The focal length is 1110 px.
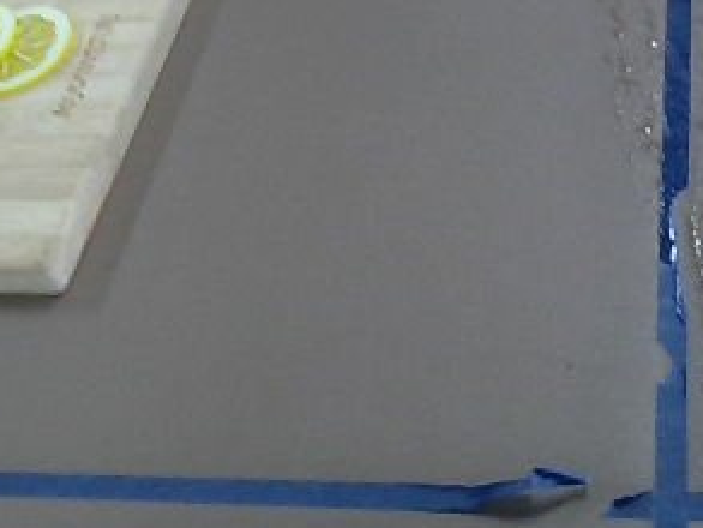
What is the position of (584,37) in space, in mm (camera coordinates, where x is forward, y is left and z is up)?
(485, -100, 97)

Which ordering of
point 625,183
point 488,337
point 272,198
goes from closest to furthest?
point 488,337 → point 625,183 → point 272,198

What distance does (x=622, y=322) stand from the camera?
1.258 ft

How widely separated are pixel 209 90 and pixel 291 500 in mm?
224

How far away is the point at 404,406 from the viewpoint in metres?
0.381

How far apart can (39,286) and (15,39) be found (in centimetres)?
14.6

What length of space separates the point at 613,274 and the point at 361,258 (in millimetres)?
96

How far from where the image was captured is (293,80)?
509mm

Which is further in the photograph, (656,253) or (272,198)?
(272,198)

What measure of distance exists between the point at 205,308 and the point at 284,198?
0.200 feet

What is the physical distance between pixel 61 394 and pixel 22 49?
193 mm

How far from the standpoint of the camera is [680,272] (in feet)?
1.286

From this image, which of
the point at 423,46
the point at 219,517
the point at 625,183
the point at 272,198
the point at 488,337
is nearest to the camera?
the point at 219,517

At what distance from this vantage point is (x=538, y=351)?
383 millimetres

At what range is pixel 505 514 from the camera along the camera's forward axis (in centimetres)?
34.5

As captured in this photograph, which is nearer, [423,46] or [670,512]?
[670,512]

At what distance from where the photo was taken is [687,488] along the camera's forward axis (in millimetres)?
336

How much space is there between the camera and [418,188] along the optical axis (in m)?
0.448

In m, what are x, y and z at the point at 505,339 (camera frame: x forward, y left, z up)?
(0.390, -0.054, -0.027)

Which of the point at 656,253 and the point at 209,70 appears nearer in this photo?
the point at 656,253

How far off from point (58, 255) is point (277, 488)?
0.145 meters

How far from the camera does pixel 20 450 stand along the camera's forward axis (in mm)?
406

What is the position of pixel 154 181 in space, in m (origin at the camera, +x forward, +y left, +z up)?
(0.487, 0.085, 0.035)
